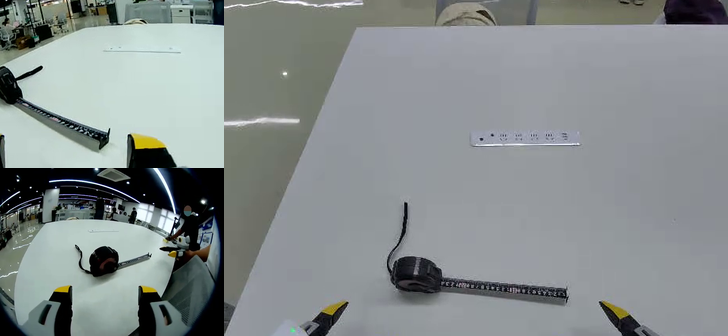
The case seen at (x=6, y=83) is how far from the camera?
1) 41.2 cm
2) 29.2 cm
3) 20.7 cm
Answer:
2
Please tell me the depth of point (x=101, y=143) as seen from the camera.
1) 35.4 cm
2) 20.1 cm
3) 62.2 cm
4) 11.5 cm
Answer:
2
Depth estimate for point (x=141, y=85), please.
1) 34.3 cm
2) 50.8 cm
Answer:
1
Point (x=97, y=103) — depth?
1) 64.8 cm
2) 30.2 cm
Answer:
2
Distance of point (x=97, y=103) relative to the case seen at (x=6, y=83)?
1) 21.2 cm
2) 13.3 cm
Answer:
1
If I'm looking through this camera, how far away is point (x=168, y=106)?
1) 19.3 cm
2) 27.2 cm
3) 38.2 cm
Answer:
2
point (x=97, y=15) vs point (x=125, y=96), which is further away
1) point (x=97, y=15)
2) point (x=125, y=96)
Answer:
1
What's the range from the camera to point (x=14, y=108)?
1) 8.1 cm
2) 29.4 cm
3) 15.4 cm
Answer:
2
